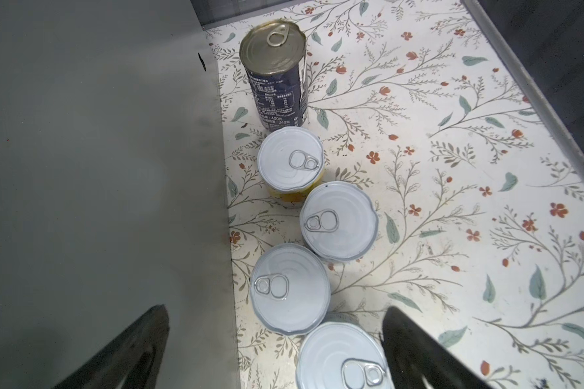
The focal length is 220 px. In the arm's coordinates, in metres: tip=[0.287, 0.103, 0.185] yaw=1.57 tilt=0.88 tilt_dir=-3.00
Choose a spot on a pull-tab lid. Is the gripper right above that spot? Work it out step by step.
Pull-tab lid: pixel (289, 279)
Where the gripper would land: (294, 304)
Error right in the image: about -0.004 m
Error up in the image: about 0.021 m
Image right, in the arm's axes = (cos(yaw), sin(yaw)) = (cos(1.57), sin(1.57)) = (0.001, 1.000)
Image up, in the arm's axes = (-sin(yaw), cos(yaw)) = (-1.000, 0.001)
Move = error right * image right + error up * image up = -0.004 * (0.001, 1.000) + 0.021 * (-1.000, 0.001) = (-0.021, -0.004) m
Target = tip + move = (0.287, 0.103) + (-0.021, -0.004) = (0.266, 0.099) m
Distance to move = sqrt((-0.021)^2 + (-0.004)^2) = 0.021 m
Lined up (within 0.02 m)? 0.021 >= 0.02, so no
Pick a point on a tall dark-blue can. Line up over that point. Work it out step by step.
Tall dark-blue can: pixel (274, 44)
Where the gripper would land: (294, 304)
Error right in the image: about -0.006 m
Error up in the image: about 0.245 m
Image right, in the arm's axes = (cos(yaw), sin(yaw)) = (cos(1.57), sin(1.57)) = (0.001, 1.000)
Image up, in the arm's axes = (-sin(yaw), cos(yaw)) = (-1.000, 0.001)
Move = error right * image right + error up * image up = -0.006 * (0.001, 1.000) + 0.245 * (-1.000, 0.001) = (-0.245, -0.006) m
Target = tip + move = (0.287, 0.103) + (-0.245, -0.006) = (0.042, 0.097) m
Distance to move = sqrt((-0.245)^2 + (-0.006)^2) = 0.245 m
Already lined up (within 0.02 m)? 0.245 >= 0.02, so no
